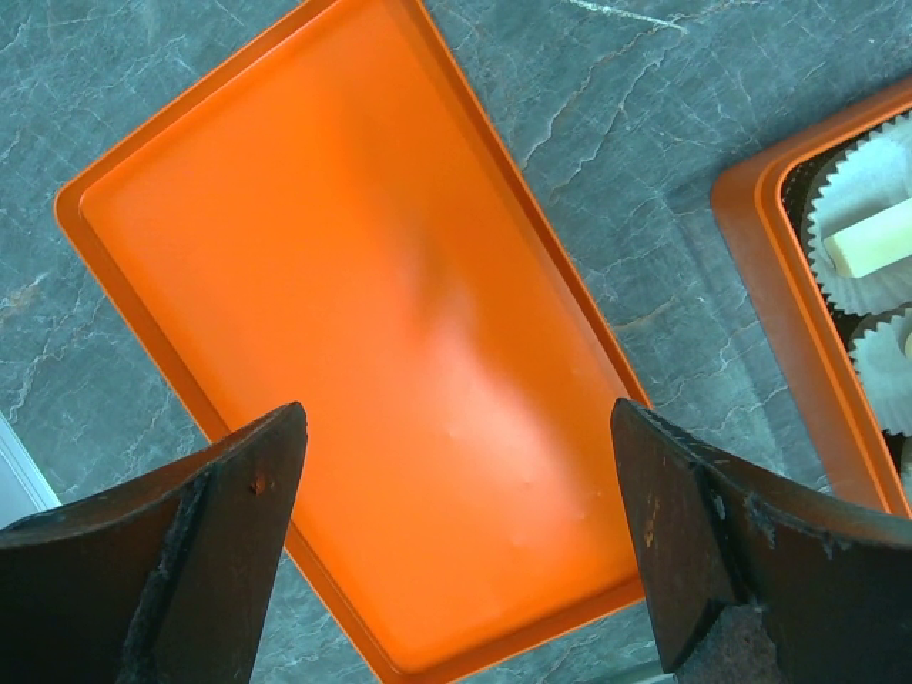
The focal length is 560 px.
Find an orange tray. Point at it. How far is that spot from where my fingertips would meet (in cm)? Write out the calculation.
Where the fingertips would meet: at (458, 414), depth ~ 14.9 cm
Orange tray: at (321, 234), depth ~ 27.0 cm
Forward = object depth - fingertip depth = 27.0 - 14.9 = 12.1 cm
Right of the fingertips ~ -6.7 cm
Down from the fingertips ~ -7.2 cm
Straight-line distance = sqrt(forward**2 + right**2 + down**2) = sqrt(12.1**2 + (-6.7)**2 + (-7.2)**2) = 15.6 cm
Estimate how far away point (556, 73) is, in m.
0.245
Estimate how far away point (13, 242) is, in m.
0.286
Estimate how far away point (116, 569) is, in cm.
6.8
